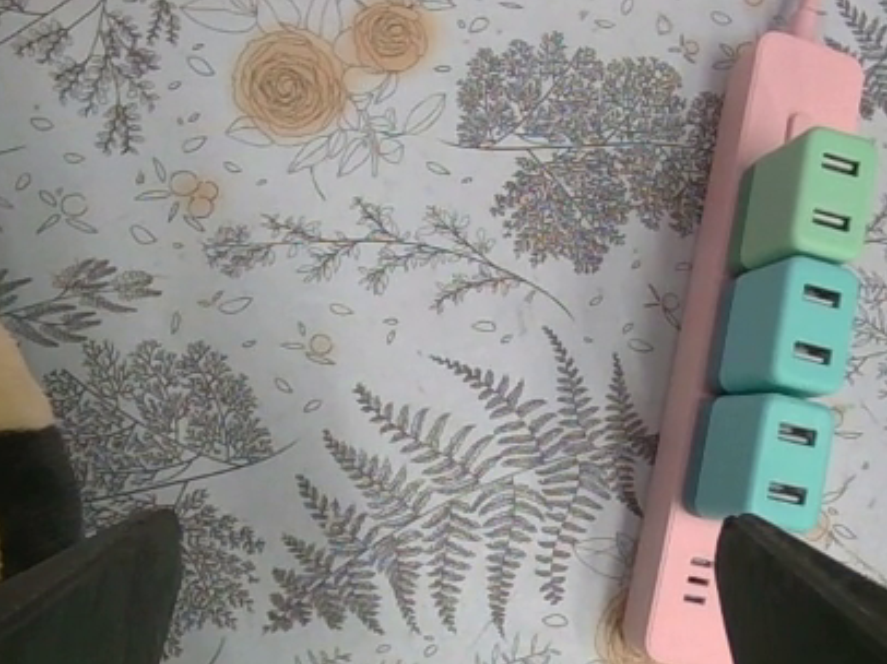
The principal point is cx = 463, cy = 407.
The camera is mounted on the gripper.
[request] Write the position of the pink power strip relative to the camera as x, y, z, in metres, using the axes x right, y down, z forward.
[reply] (0.120, -0.119, 0.338)
[request] From the gripper camera's point of view, where exactly is the light blue plug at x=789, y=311? Please answer with x, y, z in metres using the axes x right, y down, z forward.
[reply] (0.098, -0.029, 0.281)
